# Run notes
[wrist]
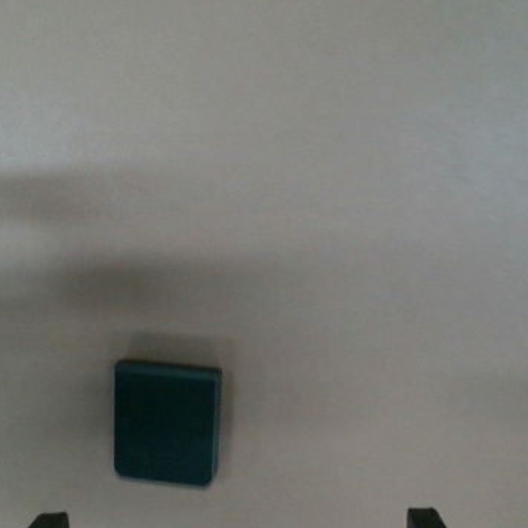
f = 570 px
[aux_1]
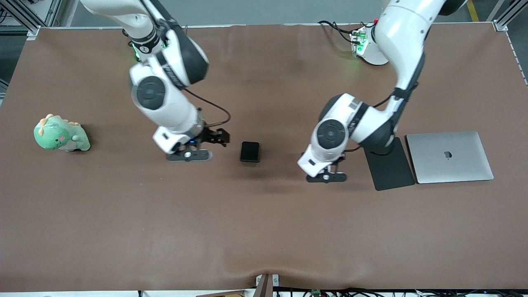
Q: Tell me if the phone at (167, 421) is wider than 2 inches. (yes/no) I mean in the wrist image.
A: yes
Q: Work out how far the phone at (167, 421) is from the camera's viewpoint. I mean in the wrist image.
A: 14.7 inches
